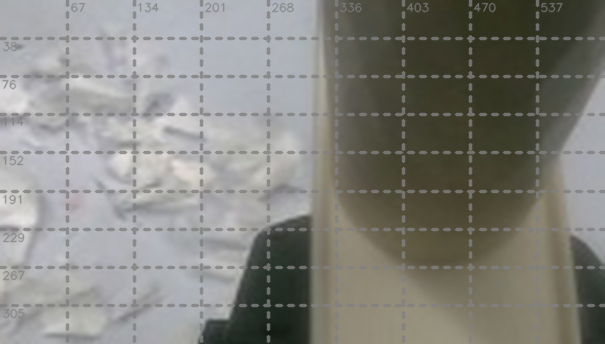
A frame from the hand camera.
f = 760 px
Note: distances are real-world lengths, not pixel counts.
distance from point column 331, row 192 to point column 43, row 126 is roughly 9.3 in
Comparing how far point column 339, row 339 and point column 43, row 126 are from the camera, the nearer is point column 339, row 339.
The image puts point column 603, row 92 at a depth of 14.4 in.
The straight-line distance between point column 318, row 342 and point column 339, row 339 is 0.1 in.
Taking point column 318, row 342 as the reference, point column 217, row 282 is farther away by 7.1 in.
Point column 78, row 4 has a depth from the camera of 14.2 in.
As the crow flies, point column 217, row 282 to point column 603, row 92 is 8.6 in.
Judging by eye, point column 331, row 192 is 3.6 in from the camera.
